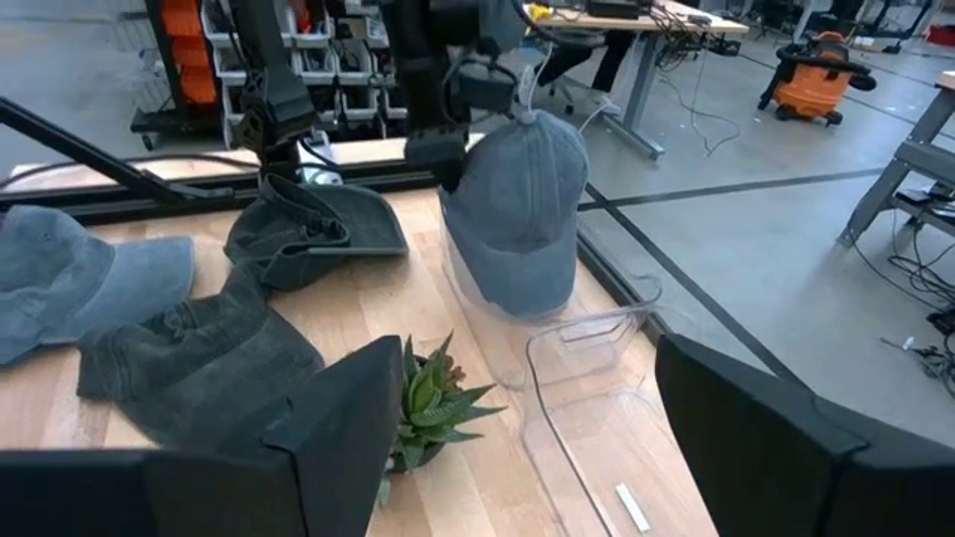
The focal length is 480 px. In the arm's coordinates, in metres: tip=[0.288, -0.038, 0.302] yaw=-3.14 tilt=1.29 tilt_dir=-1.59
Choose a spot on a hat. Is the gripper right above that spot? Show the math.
Hat: pixel (509, 209)
Spot straight below the gripper: below the image
Offset right in the image ≈ 0.024 m
Offset up in the image ≈ 0.306 m
Image right, in the arm's axes = (cos(yaw), sin(yaw)) = (cos(-3.14), sin(-3.14)) = (-1.000, -0.002)
Image up, in the arm's axes = (-sin(yaw), cos(yaw)) = (0.002, -1.000)
Move = offset right × image right + offset up × image up = 0.024 × (-1.000, -0.002) + 0.306 × (0.002, -1.000) = (-0.023, -0.306) m
Target = tip + move = (0.288, -0.038) + (-0.023, -0.306) = (0.265, -0.344) m
Distance to move = √((-0.023)² + (-0.306)²) = 0.307 m
Lined up (within 0.02 m)? 0.307 ≥ 0.02, so no
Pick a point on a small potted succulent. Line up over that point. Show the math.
Small potted succulent: pixel (439, 407)
Spot straight below the gripper: below the image
Offset right in the image ≈ -0.028 m
Offset up in the image ≈ 0.150 m
Image right, in the arm's axes = (cos(yaw), sin(yaw)) = (cos(-3.14), sin(-3.14)) = (-1.000, -0.002)
Image up, in the arm's axes = (-sin(yaw), cos(yaw)) = (0.002, -1.000)
Move = offset right × image right + offset up × image up = -0.028 × (-1.000, -0.002) + 0.150 × (0.002, -1.000) = (0.028, -0.150) m
Target = tip + move = (0.288, -0.038) + (0.028, -0.150) = (0.316, -0.188) m
Distance to move = √(0.028² + (-0.150)²) = 0.153 m
Lined up to begin with (within 0.02 m)? 0.153 ≥ 0.02, so no
